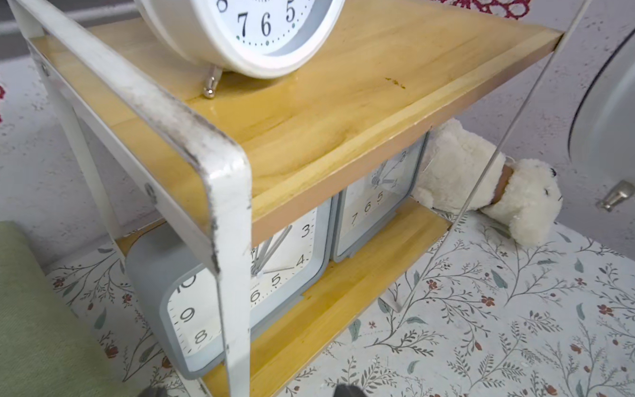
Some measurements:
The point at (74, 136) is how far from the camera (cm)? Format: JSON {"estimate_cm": 21.2}
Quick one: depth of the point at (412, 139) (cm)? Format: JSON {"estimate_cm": 14.7}
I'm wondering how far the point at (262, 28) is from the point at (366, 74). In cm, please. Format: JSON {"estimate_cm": 5.9}
